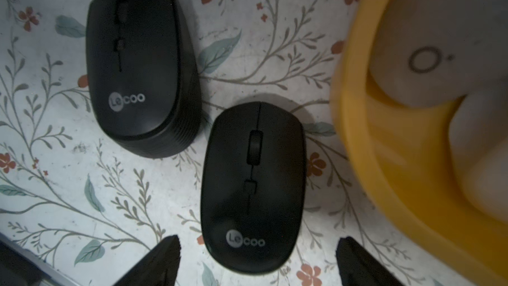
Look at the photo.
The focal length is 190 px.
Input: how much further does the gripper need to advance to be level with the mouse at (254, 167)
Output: approximately 0.02 m
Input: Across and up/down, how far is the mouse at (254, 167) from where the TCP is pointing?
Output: 0.00 m to the left / 0.03 m up
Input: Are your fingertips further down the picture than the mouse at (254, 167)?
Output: yes
